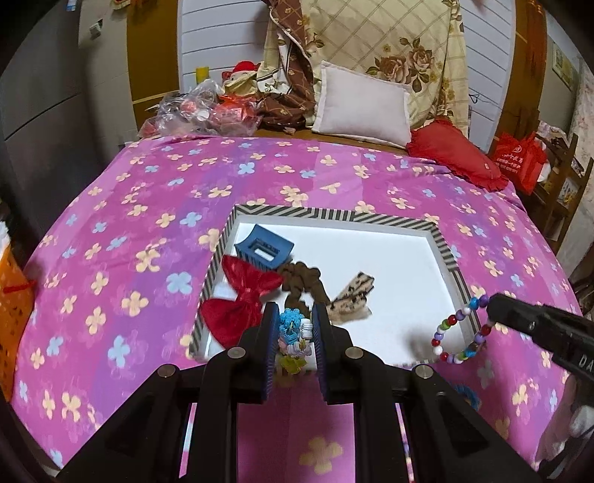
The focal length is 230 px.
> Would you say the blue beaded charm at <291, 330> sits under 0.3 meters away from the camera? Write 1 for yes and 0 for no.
1
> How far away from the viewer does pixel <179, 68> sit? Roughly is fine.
0.80 meters
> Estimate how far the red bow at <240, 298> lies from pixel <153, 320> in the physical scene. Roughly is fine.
0.13 meters
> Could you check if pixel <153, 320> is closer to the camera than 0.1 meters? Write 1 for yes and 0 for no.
0
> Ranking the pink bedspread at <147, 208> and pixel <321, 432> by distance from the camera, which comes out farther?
the pink bedspread at <147, 208>
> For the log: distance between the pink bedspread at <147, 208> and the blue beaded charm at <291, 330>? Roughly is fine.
0.41 meters
